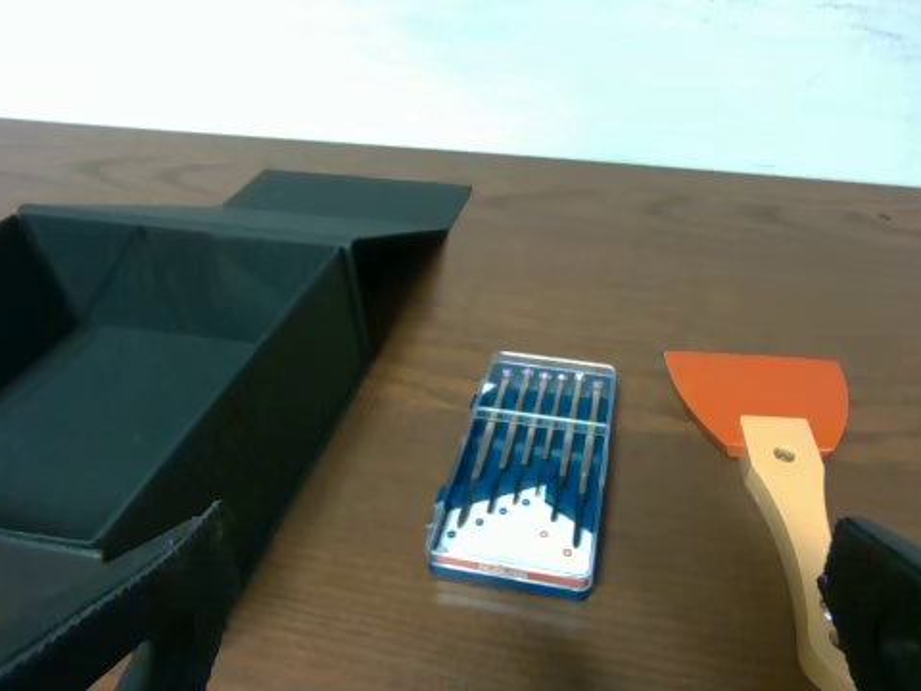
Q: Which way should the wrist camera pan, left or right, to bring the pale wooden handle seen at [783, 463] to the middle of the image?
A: right
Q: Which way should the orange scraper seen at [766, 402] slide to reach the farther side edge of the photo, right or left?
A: left
